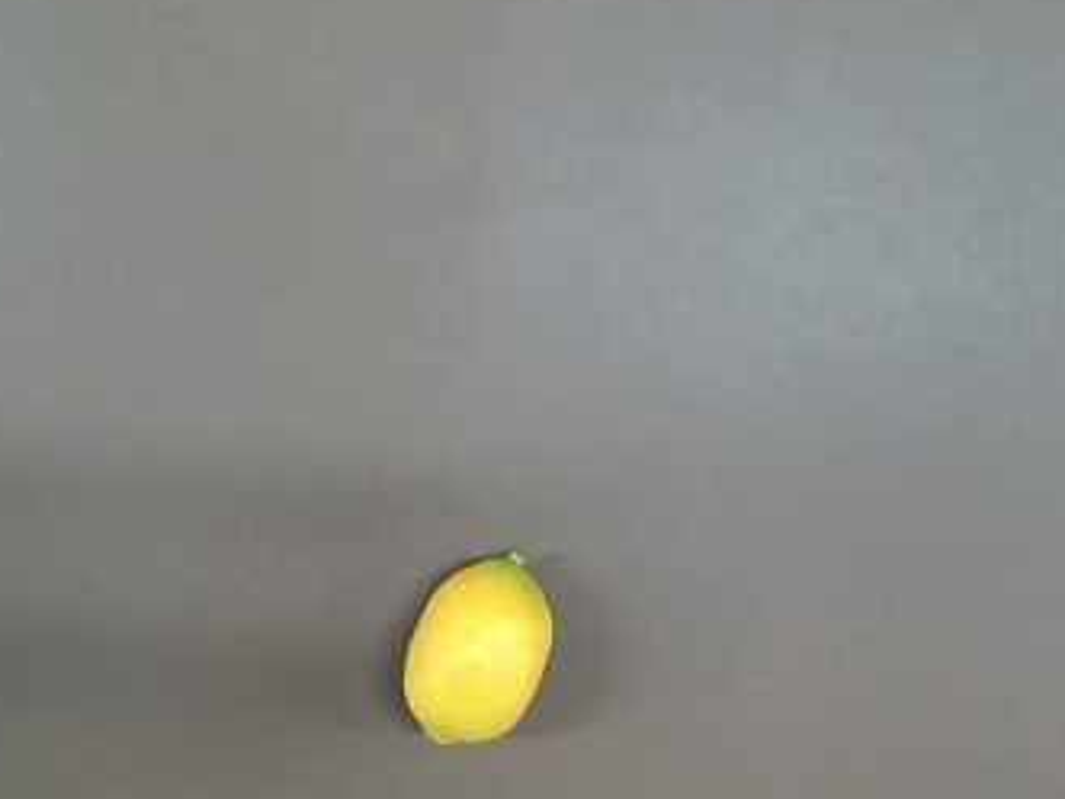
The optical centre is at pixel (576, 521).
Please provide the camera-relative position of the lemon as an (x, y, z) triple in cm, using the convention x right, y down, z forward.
(-4.2, 5.8, 54.8)
